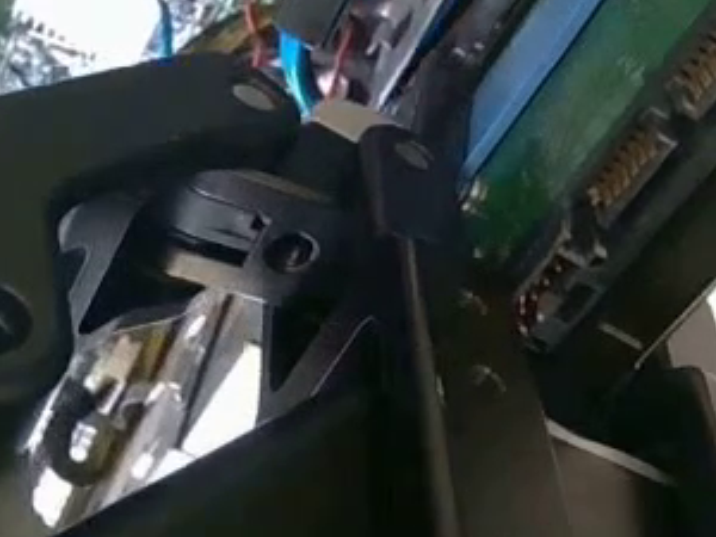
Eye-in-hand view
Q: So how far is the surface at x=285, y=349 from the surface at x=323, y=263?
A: around 1.1 centimetres
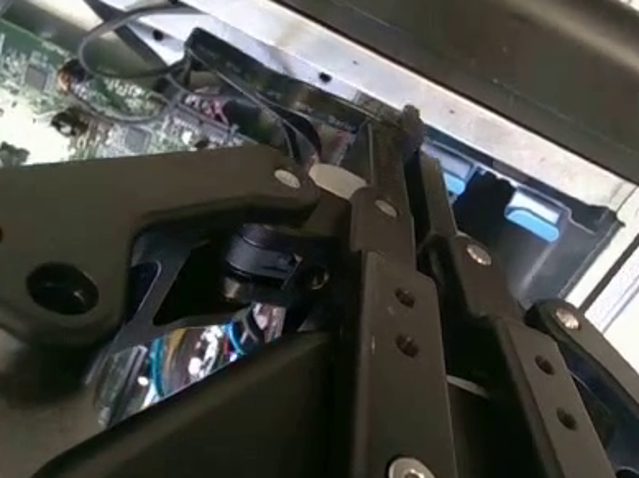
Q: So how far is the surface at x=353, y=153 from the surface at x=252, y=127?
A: around 19.3 centimetres
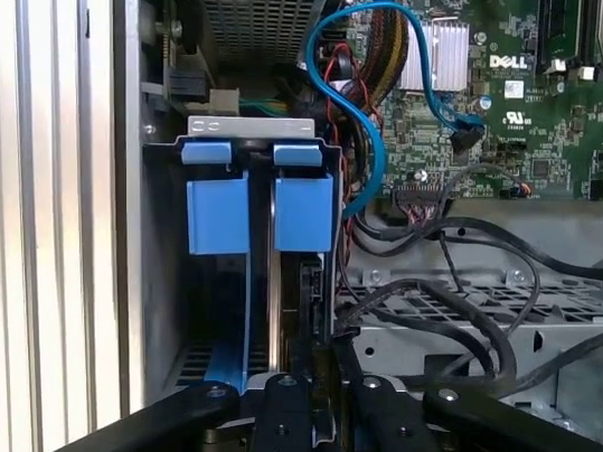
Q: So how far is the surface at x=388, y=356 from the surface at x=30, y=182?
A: around 25.2 centimetres
